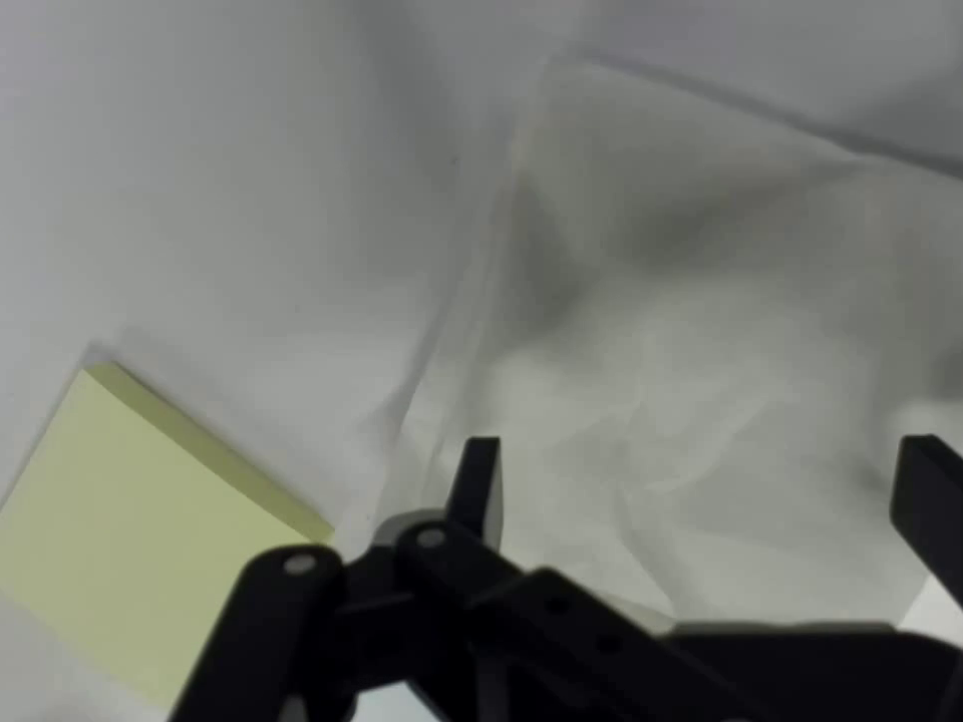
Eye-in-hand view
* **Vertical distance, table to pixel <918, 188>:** 0.0 cm.
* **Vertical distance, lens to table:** 17.6 cm.
